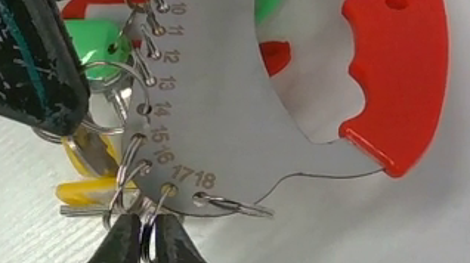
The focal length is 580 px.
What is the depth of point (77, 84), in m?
0.145
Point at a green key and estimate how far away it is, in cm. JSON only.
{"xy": [98, 39], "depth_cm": 20.6}
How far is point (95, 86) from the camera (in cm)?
20.6
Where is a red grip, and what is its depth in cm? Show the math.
Pixel: (393, 9)
Edges: (353, 34), (446, 30)
Span in the image = sqrt((446 - 353)^2 + (34 - 30)^2) = 93 px
Physical span: about 2.5 cm
Distance = focal length * physical span / span in the image = 580 * 2.5 / 93 = 15.6 cm
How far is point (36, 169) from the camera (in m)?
0.222
